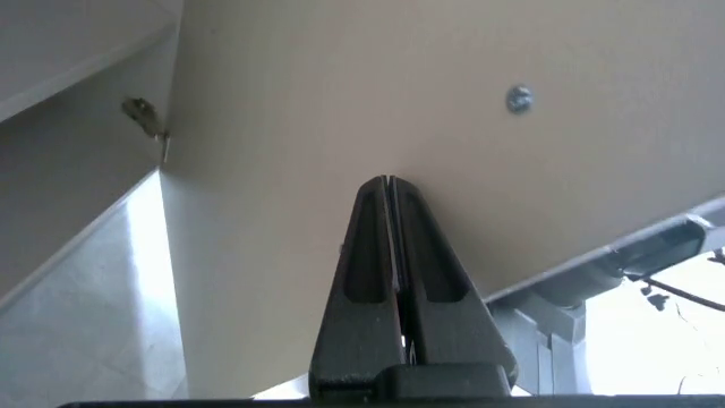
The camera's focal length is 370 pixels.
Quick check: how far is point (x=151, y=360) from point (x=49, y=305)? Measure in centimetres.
That's roughly 17.3 centimetres.
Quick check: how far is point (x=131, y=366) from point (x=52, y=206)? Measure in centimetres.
That's roughly 28.4 centimetres.
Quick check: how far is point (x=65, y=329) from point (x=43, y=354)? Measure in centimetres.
That's roughly 3.9 centimetres.
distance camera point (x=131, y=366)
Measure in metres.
It's roughly 0.578 metres from the lens.
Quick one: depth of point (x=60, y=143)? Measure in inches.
Depth: 19.2 inches.
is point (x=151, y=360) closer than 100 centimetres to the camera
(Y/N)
Y
